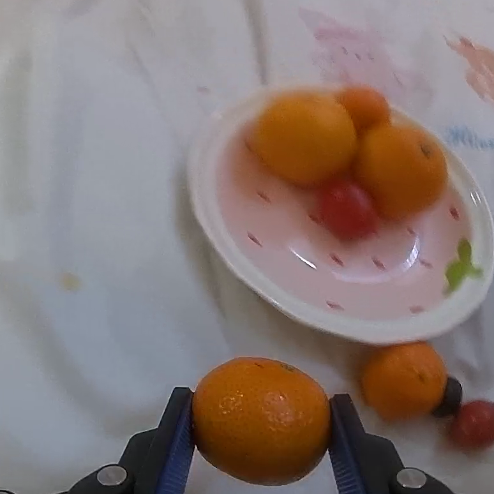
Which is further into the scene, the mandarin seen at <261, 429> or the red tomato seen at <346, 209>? The red tomato is the farther one.
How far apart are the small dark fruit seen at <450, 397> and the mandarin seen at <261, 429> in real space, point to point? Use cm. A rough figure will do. About 14 centimetres, straight-line.
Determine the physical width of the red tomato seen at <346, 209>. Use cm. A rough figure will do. Approximately 3 centimetres.
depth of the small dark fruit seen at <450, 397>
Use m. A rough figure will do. Looks like 0.19 metres.
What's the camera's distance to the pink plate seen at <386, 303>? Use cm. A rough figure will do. The camera is 21 centimetres from the pink plate seen at <386, 303>.
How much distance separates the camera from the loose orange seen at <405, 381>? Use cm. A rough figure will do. That's 18 centimetres.
